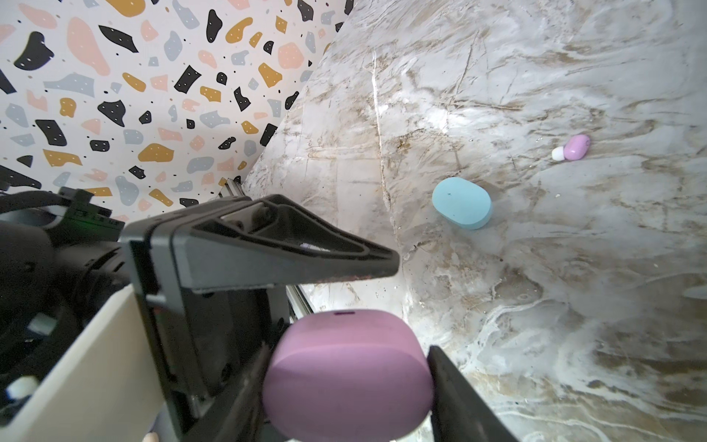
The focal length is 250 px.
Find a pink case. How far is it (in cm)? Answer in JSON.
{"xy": [350, 387], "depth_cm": 8.1}
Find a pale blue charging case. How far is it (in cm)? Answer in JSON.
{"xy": [460, 200], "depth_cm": 25.0}
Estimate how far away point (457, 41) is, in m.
0.34
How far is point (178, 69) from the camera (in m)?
0.48
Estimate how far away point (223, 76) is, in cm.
53.0
